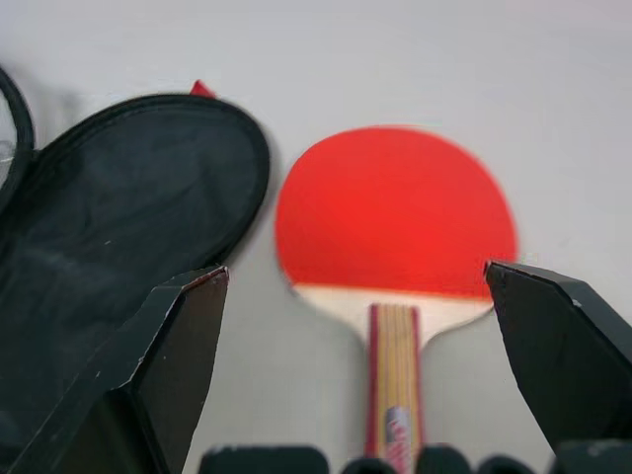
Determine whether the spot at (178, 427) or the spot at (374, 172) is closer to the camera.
spot at (178, 427)
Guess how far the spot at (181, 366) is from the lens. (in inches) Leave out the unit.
2.8
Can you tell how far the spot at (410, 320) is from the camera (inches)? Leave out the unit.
7.9
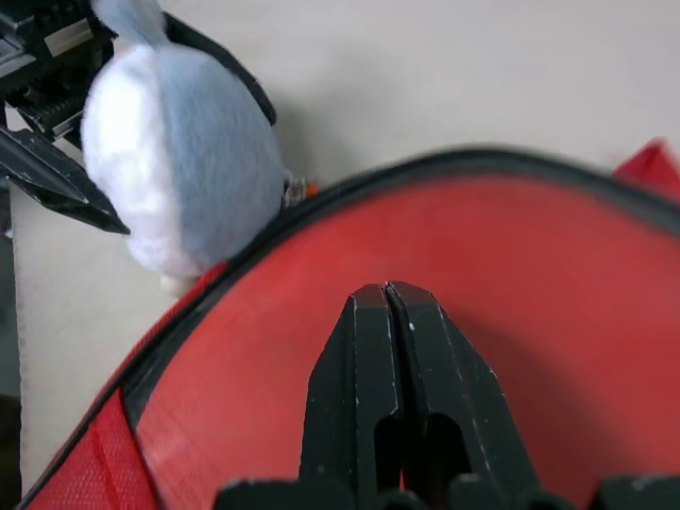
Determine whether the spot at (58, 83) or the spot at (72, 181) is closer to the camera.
spot at (72, 181)
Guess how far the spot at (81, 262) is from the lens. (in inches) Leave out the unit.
7.9
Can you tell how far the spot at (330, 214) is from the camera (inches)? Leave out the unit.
5.7
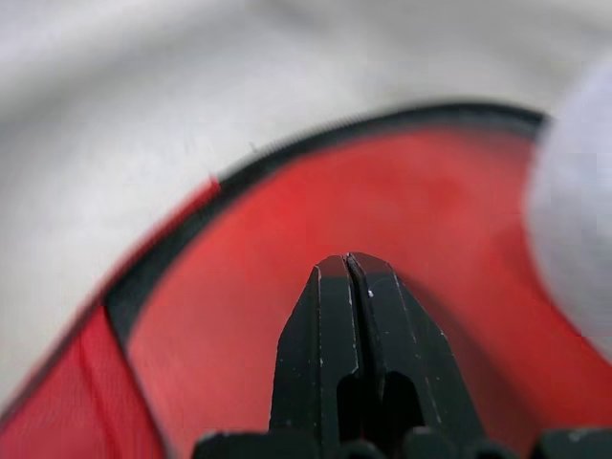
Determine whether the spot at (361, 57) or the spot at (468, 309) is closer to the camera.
spot at (468, 309)
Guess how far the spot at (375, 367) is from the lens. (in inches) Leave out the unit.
2.5
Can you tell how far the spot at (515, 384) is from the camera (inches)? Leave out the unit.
3.3
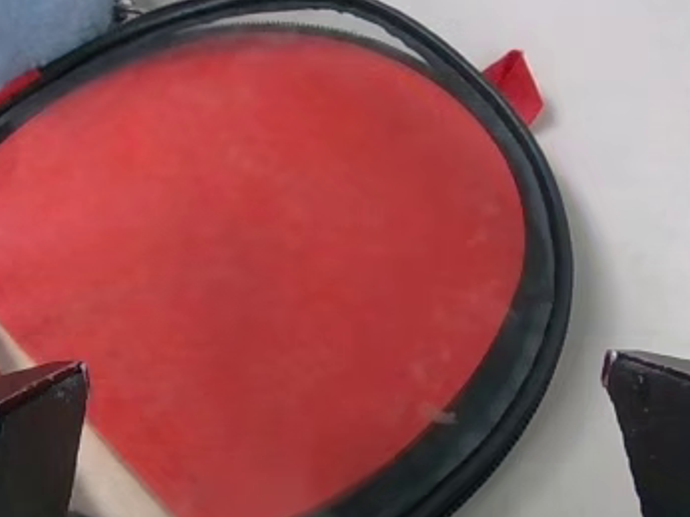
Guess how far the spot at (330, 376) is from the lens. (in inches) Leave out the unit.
7.4
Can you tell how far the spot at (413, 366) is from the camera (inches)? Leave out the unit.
7.5
